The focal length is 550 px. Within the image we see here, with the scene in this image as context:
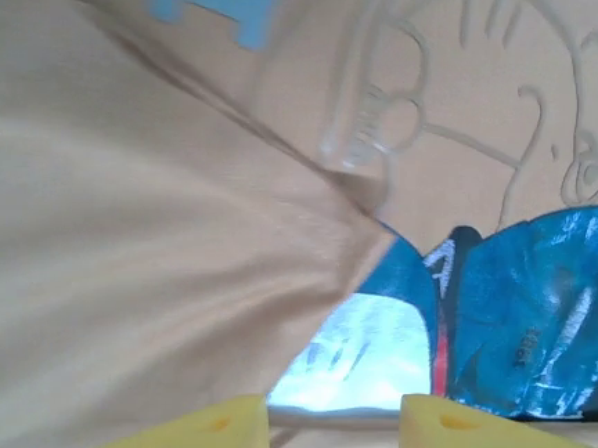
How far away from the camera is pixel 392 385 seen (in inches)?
7.40

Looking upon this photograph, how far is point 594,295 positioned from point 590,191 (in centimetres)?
4.3

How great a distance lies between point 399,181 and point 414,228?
0.017 metres

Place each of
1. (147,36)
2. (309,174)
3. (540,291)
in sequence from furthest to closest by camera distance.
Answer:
(540,291) → (309,174) → (147,36)

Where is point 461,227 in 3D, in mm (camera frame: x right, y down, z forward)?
(53, 1, 173)

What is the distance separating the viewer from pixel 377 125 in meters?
0.154

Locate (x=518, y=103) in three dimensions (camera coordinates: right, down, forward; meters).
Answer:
(0.067, -0.037, 0.162)

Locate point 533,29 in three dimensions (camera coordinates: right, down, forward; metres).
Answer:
(0.069, -0.057, 0.155)

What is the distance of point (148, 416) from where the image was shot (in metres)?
0.170

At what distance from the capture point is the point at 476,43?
0.152m

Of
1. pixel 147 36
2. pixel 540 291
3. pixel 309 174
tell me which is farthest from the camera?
pixel 540 291

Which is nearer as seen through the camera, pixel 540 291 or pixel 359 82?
pixel 359 82

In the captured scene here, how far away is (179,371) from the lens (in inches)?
6.58

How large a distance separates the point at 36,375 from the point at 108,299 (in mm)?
31

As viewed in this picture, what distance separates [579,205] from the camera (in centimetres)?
18.1

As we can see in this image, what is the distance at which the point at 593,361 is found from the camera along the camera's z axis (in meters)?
0.209

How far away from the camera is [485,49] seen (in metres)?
0.153

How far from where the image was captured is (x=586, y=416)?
0.722 feet

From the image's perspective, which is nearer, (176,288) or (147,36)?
(147,36)

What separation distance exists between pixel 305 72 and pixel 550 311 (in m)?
0.126

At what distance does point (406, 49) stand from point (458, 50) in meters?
0.016

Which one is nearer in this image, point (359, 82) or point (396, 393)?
point (359, 82)
